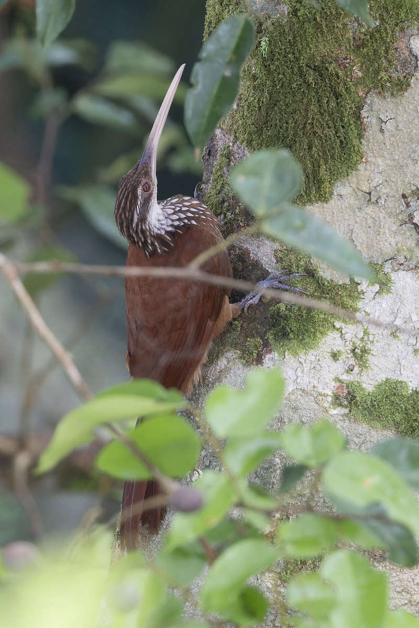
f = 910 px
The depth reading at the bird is 55.5cm.
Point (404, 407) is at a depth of 42.8cm.
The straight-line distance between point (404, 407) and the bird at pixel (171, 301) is 17.9cm.
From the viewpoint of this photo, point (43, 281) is 36.1cm away.
